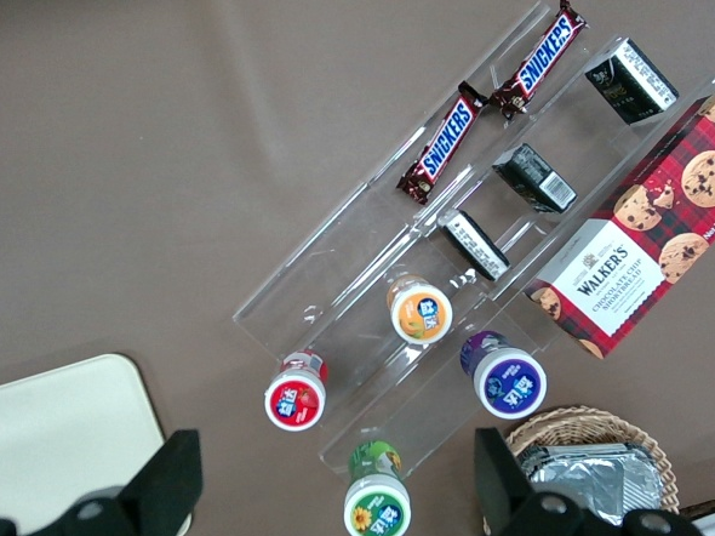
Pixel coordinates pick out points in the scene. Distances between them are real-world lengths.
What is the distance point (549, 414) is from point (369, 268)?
0.909 feet

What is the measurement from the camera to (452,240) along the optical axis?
1.439ft

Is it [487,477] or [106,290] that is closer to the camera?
[487,477]

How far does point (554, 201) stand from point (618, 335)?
0.124 metres

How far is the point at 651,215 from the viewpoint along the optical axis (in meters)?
0.390

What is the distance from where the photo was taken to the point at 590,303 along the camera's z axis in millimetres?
389

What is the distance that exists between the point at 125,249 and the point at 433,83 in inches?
15.85

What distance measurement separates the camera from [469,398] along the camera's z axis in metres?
0.541

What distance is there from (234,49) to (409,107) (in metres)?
0.206

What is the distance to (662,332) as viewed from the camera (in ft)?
1.876

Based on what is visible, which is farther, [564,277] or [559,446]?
[559,446]

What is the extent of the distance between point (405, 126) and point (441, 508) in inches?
18.50

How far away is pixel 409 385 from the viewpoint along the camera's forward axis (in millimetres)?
569

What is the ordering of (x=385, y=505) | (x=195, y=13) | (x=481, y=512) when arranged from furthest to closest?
(x=481, y=512)
(x=195, y=13)
(x=385, y=505)

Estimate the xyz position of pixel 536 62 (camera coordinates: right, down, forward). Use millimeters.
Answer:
(179, -205, 477)

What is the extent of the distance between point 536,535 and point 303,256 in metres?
0.487

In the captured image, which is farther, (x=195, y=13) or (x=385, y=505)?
(x=195, y=13)

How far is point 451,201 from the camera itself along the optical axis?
54.9cm

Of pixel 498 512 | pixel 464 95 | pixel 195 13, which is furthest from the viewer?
pixel 195 13

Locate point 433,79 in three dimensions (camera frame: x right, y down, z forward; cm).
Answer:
(8.7, -21.6, 54.8)

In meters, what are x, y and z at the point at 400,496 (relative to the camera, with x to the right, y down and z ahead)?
(0.035, 0.184, 0.388)

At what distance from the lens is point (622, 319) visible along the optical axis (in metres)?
0.391

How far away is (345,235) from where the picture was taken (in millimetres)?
562
